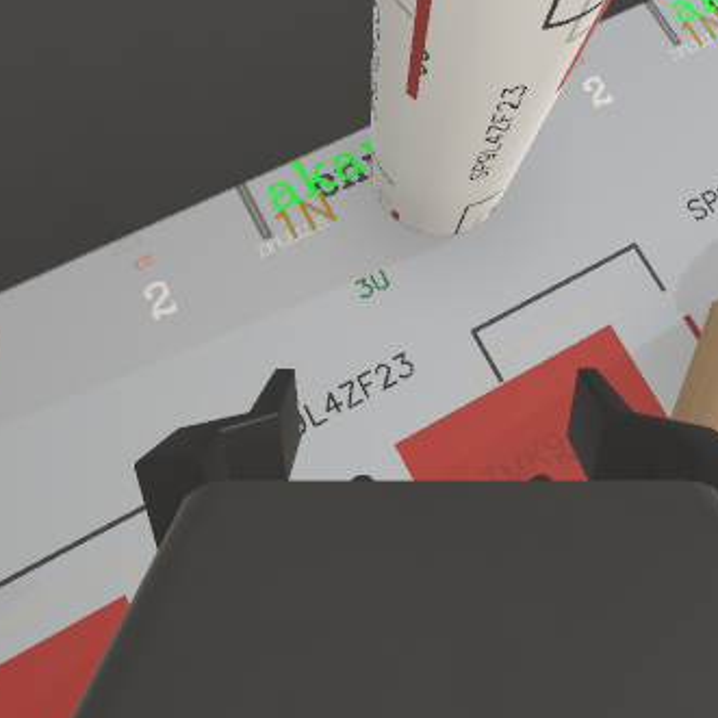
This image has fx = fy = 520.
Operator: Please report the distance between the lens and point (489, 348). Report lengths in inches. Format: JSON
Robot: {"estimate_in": 7.6}
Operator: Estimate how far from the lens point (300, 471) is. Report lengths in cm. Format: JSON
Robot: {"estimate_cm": 18.8}
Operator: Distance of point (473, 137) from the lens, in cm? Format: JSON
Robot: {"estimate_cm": 13.2}
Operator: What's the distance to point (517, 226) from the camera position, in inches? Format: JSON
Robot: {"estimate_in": 7.9}
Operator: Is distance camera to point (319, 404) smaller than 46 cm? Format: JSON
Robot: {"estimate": true}
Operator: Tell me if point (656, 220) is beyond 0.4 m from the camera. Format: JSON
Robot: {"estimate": false}
